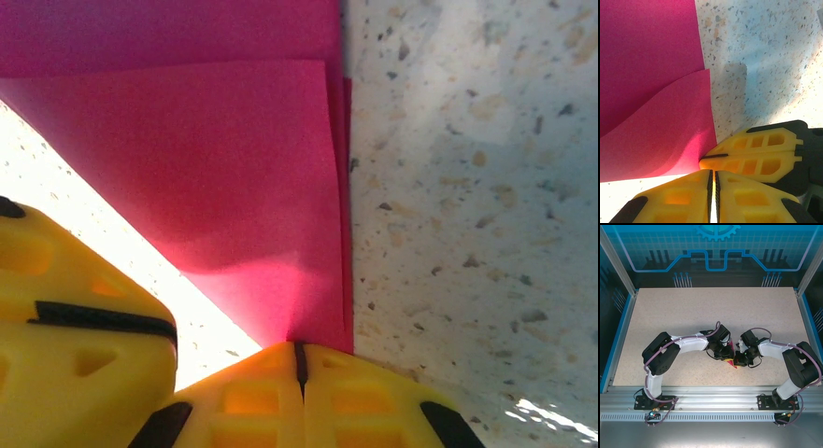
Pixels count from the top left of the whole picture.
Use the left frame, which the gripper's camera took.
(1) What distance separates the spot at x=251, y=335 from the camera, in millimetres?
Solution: ~99mm
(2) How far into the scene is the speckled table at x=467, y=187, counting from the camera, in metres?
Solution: ~0.055m
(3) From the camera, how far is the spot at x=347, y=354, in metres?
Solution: ~0.082m
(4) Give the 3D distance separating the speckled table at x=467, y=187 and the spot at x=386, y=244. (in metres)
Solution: ~0.018m
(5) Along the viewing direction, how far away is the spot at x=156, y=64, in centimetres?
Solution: ~7.5cm
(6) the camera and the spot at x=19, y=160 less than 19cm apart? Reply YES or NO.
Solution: YES
